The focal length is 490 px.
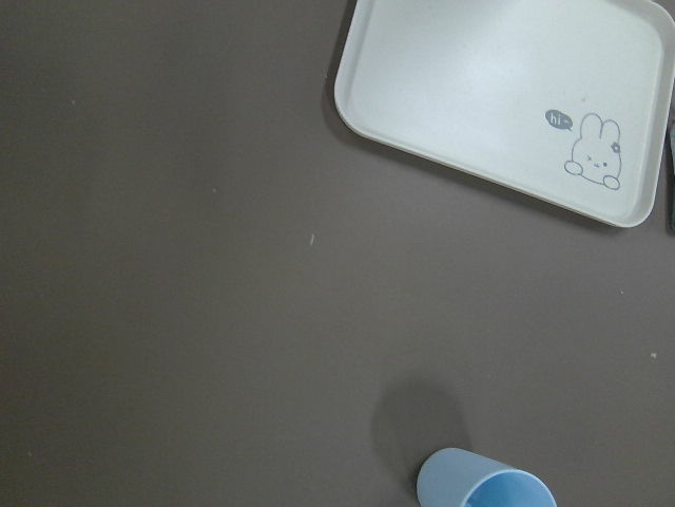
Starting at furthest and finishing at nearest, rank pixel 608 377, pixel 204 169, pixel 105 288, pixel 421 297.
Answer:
pixel 608 377 > pixel 421 297 > pixel 204 169 > pixel 105 288

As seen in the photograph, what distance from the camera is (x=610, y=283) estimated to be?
0.440 m

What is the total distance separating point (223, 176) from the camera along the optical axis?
367 millimetres

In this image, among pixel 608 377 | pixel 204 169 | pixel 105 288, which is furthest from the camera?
pixel 608 377

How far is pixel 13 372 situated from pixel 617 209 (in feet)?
1.635

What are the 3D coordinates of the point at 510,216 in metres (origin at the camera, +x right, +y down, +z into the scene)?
(0.148, -0.035, 0.421)

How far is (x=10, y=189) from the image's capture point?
0.332 meters

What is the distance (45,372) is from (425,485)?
0.279m

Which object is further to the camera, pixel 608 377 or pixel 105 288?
pixel 608 377

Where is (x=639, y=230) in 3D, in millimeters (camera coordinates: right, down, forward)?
(279, -24, 452)

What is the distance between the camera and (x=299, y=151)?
1.252 ft

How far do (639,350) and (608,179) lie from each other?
157 millimetres

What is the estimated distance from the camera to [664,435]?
441 millimetres

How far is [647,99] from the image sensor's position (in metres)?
0.463

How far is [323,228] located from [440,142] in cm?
12.4

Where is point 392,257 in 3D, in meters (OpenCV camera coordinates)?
(0.044, 0.001, 0.393)

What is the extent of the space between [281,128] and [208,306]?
146 millimetres

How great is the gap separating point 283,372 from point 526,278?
220mm

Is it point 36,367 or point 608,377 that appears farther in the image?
point 608,377

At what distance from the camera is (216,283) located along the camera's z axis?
1.179 ft

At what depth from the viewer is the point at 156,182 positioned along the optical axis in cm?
35.5

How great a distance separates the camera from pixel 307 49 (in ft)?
1.278

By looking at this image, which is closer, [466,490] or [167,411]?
[466,490]
